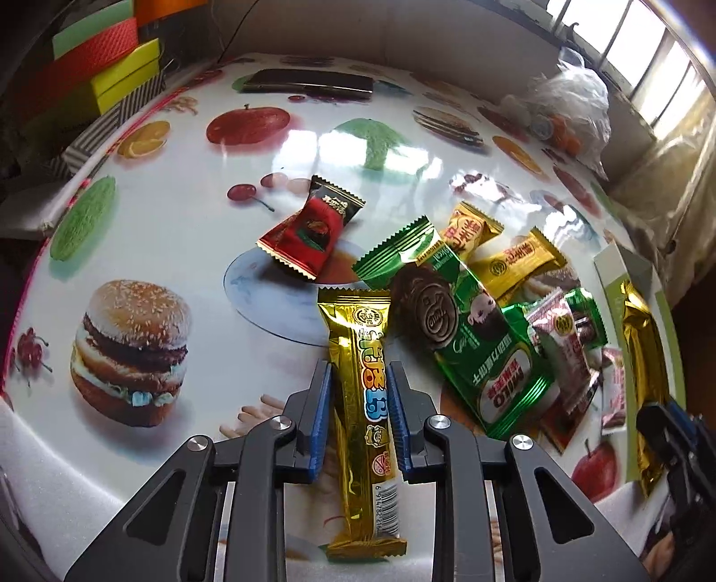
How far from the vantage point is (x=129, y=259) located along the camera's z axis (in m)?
0.132

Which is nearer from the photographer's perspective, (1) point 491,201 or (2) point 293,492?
(2) point 293,492

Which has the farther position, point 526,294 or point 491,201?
point 491,201

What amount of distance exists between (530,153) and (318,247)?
361 mm

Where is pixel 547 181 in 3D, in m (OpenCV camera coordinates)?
(0.247, -0.153, 0.266)

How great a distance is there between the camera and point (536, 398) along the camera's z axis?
0.405 feet

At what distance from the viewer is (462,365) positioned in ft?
0.425

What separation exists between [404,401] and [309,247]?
0.095 meters

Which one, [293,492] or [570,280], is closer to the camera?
[293,492]

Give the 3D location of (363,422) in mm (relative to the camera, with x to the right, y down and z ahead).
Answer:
(3, 47, 98)

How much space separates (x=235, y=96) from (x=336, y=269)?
10.59 inches

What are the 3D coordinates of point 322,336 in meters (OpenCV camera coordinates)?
(-0.017, 0.018, 0.136)

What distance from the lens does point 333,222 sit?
0.152m

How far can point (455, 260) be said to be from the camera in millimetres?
141

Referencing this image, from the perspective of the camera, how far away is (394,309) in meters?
0.139

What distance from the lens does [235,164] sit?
0.180 meters

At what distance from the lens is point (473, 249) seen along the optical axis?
0.518 ft

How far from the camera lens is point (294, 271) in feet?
0.487

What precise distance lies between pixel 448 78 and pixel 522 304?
0.490 metres

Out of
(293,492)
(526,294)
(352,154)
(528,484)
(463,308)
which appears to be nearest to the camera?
(528,484)

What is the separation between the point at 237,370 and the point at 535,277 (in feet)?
0.699

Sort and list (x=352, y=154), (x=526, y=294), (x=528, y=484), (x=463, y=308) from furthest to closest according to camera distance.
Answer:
(x=352, y=154) → (x=526, y=294) → (x=463, y=308) → (x=528, y=484)

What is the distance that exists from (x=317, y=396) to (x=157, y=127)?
317 mm
